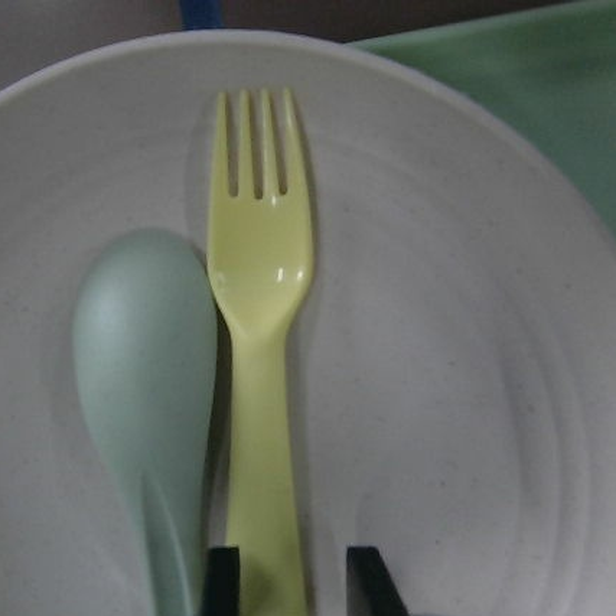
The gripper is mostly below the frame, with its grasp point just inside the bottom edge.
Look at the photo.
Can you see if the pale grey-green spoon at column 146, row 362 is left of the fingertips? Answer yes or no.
Yes.
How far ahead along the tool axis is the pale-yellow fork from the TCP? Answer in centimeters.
1.1 cm.
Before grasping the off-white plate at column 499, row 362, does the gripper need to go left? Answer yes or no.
No.
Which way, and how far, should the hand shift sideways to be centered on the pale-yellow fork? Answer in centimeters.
Left 0.7 cm.
